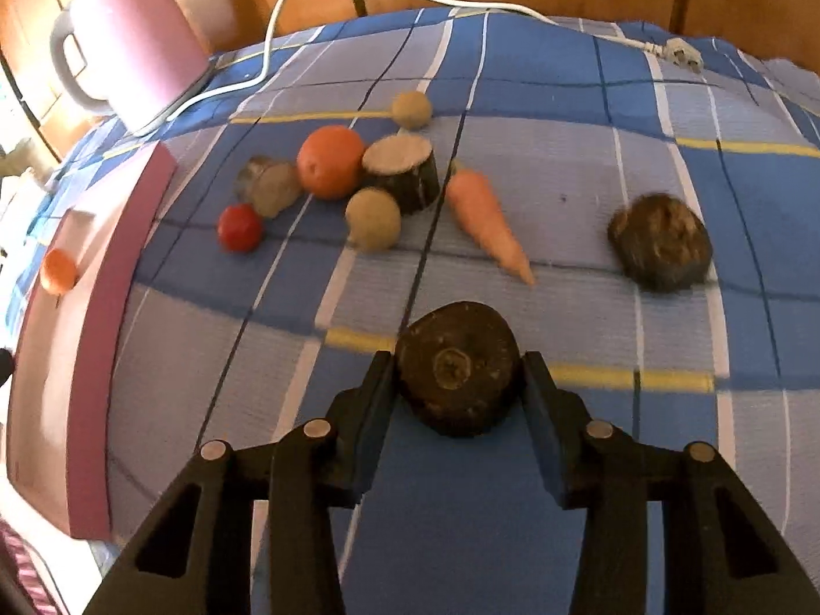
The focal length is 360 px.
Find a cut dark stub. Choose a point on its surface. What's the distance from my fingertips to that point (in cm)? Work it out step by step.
Where the fingertips would meet: at (460, 363), depth ≈ 12.9 cm
Cut dark stub: at (459, 369), depth ≈ 10.6 cm
Ahead = object depth - fingertip depth = 10.6 - 12.9 = -2.3 cm
Right of the fingertips ≈ 0.0 cm
Down from the fingertips ≈ -0.5 cm
Straight-line distance = sqrt(ahead^2 + right^2 + down^2) = sqrt((-2.3)^2 + 0.0^2 + (-0.5)^2) = 2.4 cm
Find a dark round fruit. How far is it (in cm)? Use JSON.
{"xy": [660, 240], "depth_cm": 12.7}
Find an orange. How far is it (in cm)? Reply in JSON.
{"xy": [330, 153], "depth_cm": 16.3}
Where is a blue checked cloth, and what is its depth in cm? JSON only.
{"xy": [482, 529], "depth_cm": 9.5}
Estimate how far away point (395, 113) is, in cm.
20.6
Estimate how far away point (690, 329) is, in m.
0.13
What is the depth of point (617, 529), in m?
0.04
